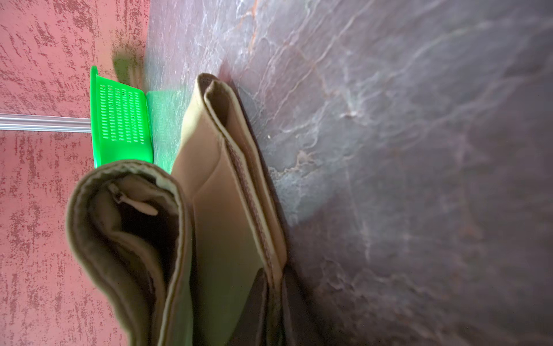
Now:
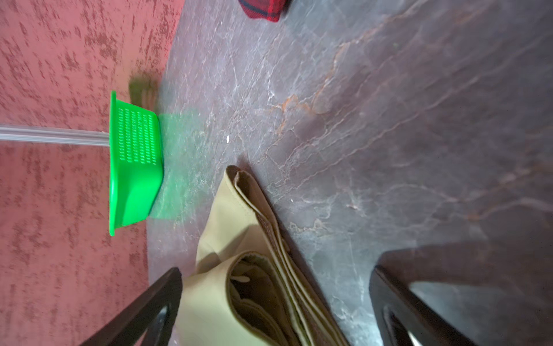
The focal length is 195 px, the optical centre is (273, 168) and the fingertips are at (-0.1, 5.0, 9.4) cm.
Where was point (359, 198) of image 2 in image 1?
[360, 96]
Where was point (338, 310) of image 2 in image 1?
[332, 277]
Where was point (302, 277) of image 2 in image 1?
[275, 229]
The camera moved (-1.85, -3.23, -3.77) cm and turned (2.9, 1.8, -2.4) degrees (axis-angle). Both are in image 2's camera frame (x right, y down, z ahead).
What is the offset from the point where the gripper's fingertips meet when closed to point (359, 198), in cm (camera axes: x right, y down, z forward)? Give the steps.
Match in image 1: (360, 96)
Lens distortion: small
With the camera's turn undone = (360, 96) rotated by (-2.9, -1.8, 2.4) degrees = (354, 111)
Parallax in y = 111 - 198 = -87 px
Pixels from centre = 111 - 168 = -57 px
Depth = (focal length × move down - pixels from centre × move ahead) / parallax = (195 × (-3.23) - (-57) × (-3.77)) / (-87) = (-629.85 - 214.89) / (-87) = -844.74 / (-87) = 9.7 cm
Right of the camera = (x - centre x) × depth / focal length = (359 - 273) × 9.7 / 195 = 4.3 cm
Down from the camera = (y - centre y) × depth / focal length = (198 - 168) × 9.7 / 195 = 1.5 cm
From the fingertips = (right, down, depth) - fingertips = (4.3, 1.5, 9.7) - (-0.1, 5.0, 9.4) = (4.4, -3.5, 0.3) cm
If I closed now, would that point be between the fingertips? no
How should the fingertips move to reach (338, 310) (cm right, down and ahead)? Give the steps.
Match in image 1: (332, 277)
Lens distortion: small, but non-square pixels can throw off triangulation
Depth by eye ≈ 11.2 cm
Right of the camera ≈ 3.8 cm
Down from the camera ≈ 7.7 cm
From the fingertips = (right, down, depth) - fingertips = (3.8, 7.7, 11.2) - (-0.1, 5.0, 9.4) = (3.9, 2.7, 1.8) cm
If I closed now, would that point be between the fingertips? no
